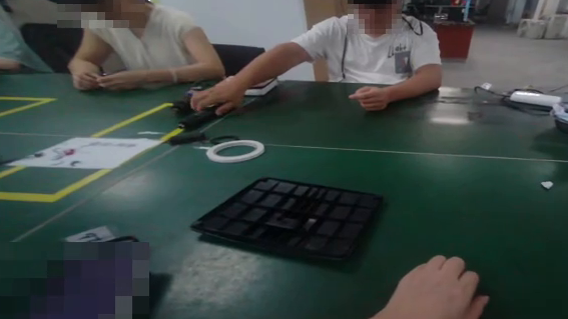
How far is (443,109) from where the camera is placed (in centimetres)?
85.2

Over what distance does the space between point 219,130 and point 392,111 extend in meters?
0.48

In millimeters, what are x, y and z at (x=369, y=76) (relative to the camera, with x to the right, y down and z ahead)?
(327, -430, 1180)

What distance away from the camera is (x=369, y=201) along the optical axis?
0.48 metres

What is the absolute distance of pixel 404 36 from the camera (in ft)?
3.60

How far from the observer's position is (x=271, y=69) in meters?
1.05

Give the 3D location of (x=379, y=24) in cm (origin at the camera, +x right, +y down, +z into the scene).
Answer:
(34.9, -66.7, 111.6)

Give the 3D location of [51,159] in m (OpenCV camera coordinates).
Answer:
(-0.451, 0.002, 0.850)

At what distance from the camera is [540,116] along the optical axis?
73.1 centimetres

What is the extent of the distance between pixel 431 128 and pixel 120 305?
28.19 inches

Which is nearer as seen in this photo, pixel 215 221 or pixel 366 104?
pixel 215 221

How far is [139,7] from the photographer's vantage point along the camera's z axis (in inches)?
49.46

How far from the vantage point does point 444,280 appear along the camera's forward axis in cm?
27.4

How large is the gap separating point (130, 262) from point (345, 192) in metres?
0.29

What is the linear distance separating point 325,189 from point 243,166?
8.26 inches

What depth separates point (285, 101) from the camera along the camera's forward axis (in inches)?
43.76

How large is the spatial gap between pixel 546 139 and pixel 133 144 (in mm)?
992

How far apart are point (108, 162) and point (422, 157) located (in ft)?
2.11

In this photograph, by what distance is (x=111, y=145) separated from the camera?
0.88 meters
